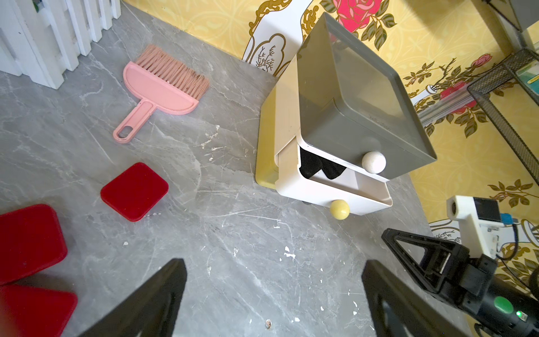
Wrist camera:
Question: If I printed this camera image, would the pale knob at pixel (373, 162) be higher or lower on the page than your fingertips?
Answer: higher

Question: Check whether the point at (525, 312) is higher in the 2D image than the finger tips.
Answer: no

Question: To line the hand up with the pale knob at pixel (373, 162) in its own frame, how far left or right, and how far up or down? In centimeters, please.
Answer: 13.7cm right, then 2.4cm down

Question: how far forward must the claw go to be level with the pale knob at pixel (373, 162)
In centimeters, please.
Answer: 16.3cm

